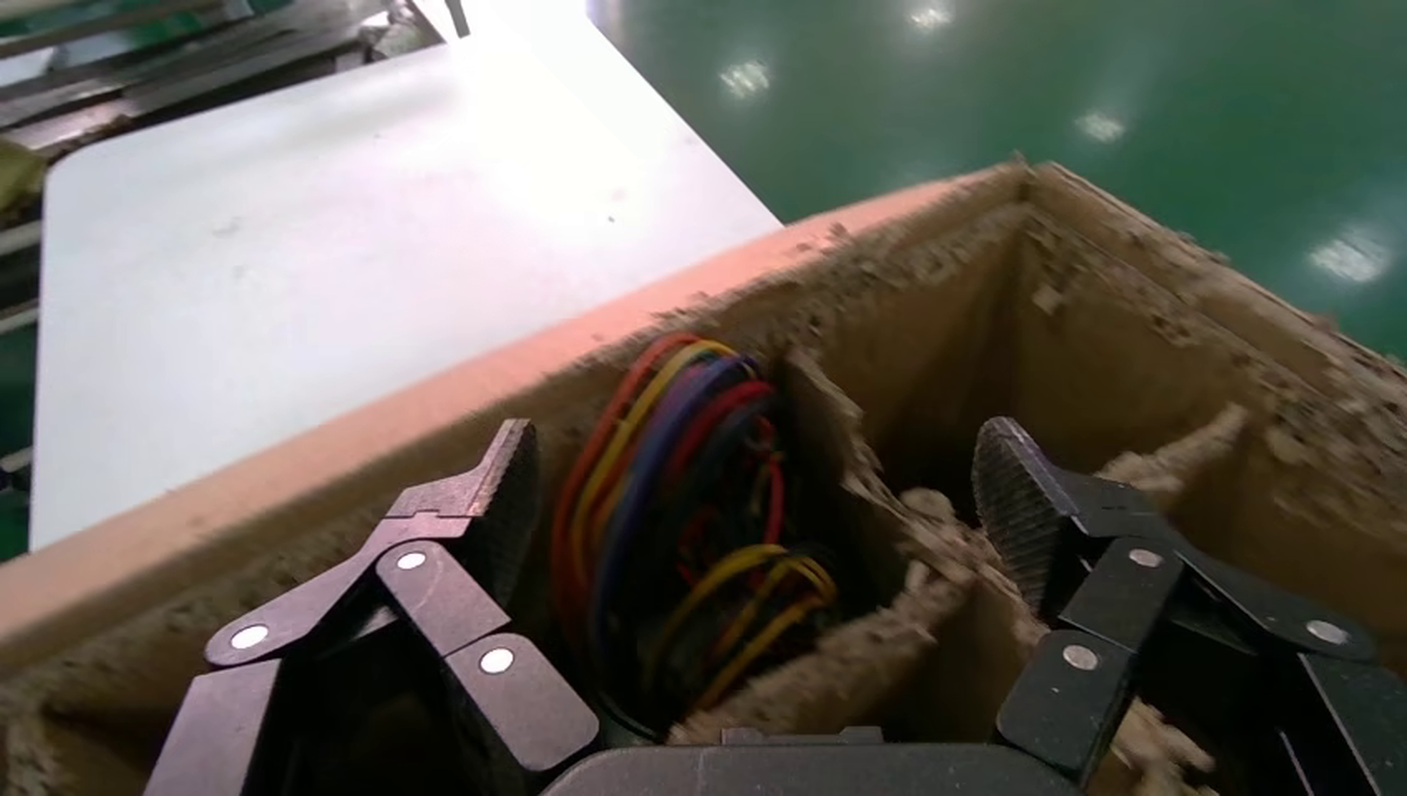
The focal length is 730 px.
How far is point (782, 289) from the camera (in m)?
0.201
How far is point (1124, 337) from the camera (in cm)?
21.2
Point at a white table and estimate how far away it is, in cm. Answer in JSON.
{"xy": [332, 249], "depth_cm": 62.7}
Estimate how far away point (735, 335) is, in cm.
20.0
